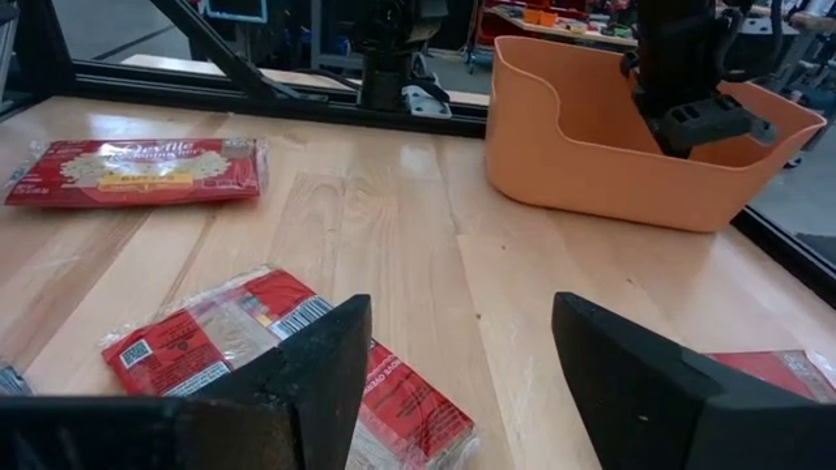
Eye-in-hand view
Question: Is it true that the part of the orange basket at (x=576, y=161) is anywhere but the right half of the image?
Answer: no

Question: In which direction, right or left, would the orange basket at (x=576, y=161) travel across the frame if it were taken away from the middle?
Answer: right

Question: Using clock directions with 12 straight ahead, is the red bag at (x=82, y=174) nearer 9 o'clock or 3 o'clock for someone in front of the camera facing it?
Answer: 3 o'clock

